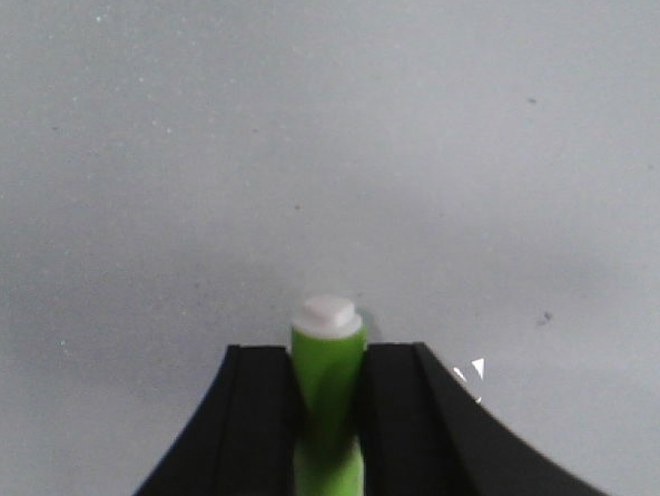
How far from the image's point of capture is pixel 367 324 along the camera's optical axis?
0.415ft

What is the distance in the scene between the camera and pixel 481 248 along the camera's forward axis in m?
0.124

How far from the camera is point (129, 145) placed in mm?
118

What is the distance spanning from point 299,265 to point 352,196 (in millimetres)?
20

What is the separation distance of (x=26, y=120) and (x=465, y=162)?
95mm

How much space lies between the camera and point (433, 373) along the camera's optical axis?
0.324 ft

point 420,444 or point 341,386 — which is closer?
point 420,444

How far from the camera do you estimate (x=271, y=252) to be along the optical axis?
4.85 inches

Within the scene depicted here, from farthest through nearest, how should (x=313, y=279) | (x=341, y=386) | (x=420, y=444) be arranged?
(x=313, y=279)
(x=341, y=386)
(x=420, y=444)

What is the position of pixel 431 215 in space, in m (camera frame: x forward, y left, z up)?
(0.122, -0.023, 0.007)

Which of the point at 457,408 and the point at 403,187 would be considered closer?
the point at 457,408

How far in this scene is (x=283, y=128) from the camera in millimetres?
118

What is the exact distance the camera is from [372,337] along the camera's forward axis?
0.128 metres

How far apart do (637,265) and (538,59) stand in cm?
5.1

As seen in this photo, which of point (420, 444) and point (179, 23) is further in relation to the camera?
point (179, 23)

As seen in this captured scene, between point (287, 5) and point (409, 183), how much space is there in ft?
0.148

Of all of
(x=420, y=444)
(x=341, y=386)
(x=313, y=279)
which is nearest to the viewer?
(x=420, y=444)

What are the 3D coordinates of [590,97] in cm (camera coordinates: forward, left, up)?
(11.8, -5.5, 3.2)

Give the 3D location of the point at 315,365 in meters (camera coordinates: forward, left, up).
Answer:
(0.103, 0.003, -0.022)

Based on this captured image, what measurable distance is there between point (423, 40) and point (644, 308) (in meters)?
0.078

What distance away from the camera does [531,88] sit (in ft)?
0.386

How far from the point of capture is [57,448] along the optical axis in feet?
0.431

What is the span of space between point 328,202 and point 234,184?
2.1 centimetres
